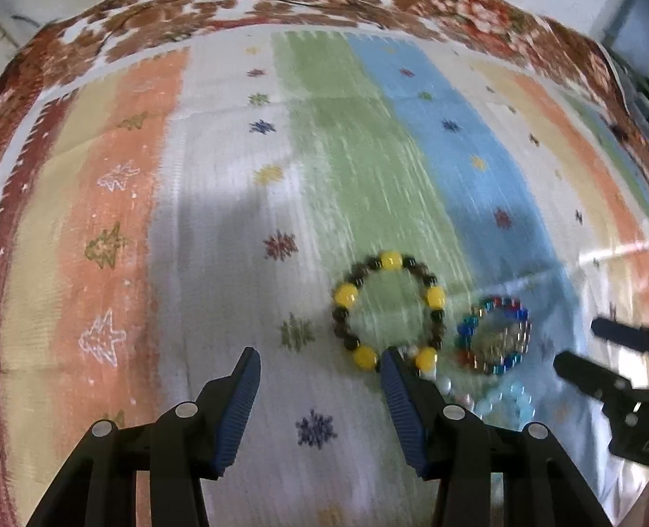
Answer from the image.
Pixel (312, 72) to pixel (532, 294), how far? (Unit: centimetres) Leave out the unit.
31.4
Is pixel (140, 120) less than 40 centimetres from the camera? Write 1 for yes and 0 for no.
1
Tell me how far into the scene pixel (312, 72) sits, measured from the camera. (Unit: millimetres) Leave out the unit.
289
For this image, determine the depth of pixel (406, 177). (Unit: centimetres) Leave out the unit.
23.0
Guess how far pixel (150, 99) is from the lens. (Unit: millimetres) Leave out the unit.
253
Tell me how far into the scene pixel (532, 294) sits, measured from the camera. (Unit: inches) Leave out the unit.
7.9
